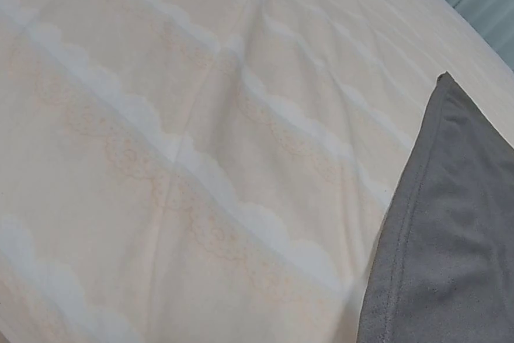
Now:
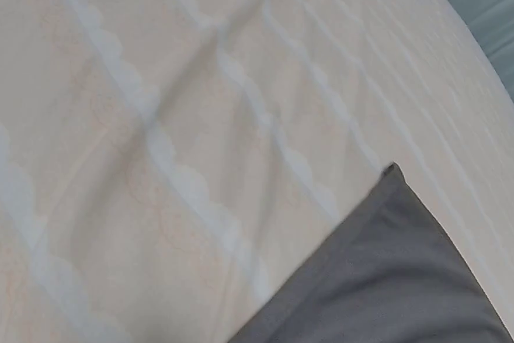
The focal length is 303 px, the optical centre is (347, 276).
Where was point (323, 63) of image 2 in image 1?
[339, 21]
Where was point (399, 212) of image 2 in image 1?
[440, 127]
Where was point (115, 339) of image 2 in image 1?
[265, 223]
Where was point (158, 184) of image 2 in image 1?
[261, 107]
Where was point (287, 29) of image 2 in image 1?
out of view
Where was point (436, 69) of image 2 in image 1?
[420, 20]
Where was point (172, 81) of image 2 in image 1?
[240, 35]
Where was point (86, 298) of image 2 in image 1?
[231, 191]
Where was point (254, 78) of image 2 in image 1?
[297, 33]
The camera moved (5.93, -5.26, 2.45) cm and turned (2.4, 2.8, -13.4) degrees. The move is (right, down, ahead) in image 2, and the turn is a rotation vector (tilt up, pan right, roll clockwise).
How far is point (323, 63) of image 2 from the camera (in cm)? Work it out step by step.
Same point in image 1: (339, 21)
Lens distortion: too large to triangulate
Estimated depth ~ 23.6 cm
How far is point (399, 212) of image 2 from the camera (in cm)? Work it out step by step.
Same point in image 1: (440, 127)
Lens distortion: too large to triangulate
Estimated depth ~ 24.3 cm
